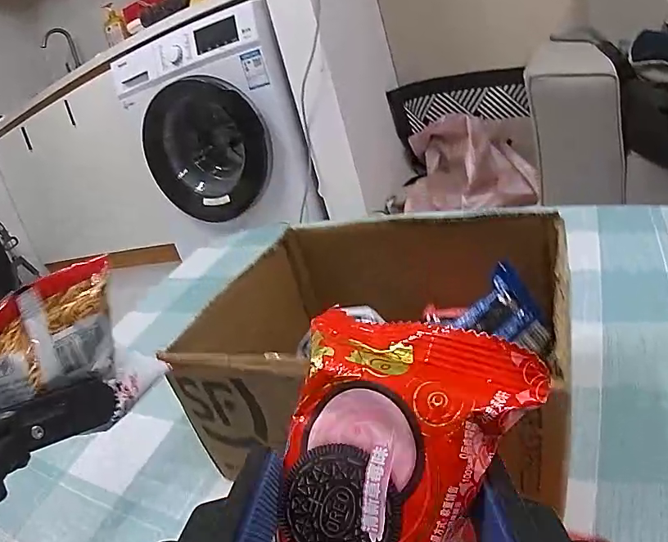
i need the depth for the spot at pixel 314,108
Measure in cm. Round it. 145
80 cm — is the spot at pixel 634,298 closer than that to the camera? yes
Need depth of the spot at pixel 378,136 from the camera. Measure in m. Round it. 1.66
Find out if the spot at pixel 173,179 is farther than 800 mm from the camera yes
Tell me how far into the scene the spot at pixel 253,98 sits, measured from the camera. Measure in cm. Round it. 145
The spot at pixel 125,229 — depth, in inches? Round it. 83
